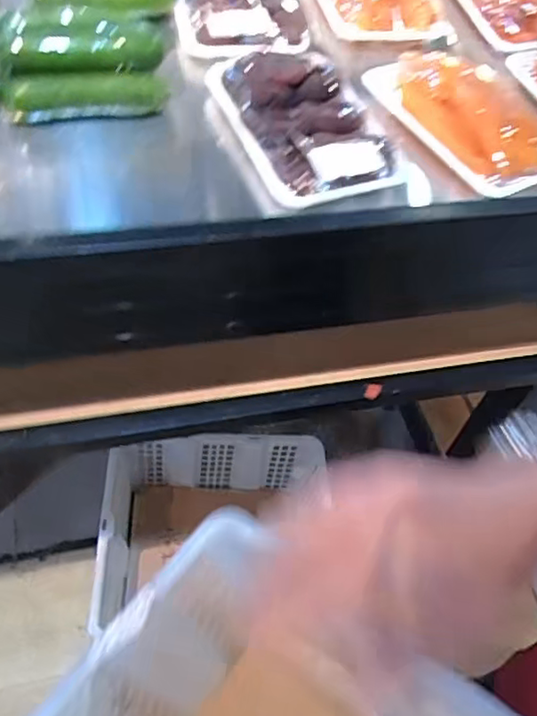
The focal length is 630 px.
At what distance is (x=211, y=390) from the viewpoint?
618 millimetres

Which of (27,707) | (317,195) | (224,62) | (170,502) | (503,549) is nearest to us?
(503,549)

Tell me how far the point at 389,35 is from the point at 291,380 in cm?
36.9

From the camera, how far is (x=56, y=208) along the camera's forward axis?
47.8 cm

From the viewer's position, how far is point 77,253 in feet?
1.328

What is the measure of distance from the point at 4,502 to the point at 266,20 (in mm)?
864

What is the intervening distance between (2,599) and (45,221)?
763 mm

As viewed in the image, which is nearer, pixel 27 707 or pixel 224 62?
pixel 224 62

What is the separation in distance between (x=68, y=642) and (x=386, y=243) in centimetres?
83.8

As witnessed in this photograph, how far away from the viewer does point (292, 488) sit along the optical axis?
1.145 meters

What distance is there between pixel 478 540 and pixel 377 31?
0.557m

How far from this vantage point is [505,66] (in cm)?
62.9

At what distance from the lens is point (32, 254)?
0.397m

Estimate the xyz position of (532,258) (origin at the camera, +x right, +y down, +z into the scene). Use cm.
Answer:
(22.4, -8.5, 53.8)

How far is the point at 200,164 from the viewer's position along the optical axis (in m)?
0.519

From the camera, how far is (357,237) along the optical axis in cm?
45.6

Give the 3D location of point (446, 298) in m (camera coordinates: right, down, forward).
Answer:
(0.158, -0.053, 0.558)

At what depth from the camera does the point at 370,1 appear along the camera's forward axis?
64.7cm

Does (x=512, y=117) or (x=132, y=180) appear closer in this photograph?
(x=132, y=180)

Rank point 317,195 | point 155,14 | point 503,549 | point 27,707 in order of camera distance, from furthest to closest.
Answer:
point 27,707, point 155,14, point 317,195, point 503,549

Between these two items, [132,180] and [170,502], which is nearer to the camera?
[132,180]

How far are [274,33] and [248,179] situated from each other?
0.187 m

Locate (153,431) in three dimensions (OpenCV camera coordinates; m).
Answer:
(-0.108, 0.069, 0.589)
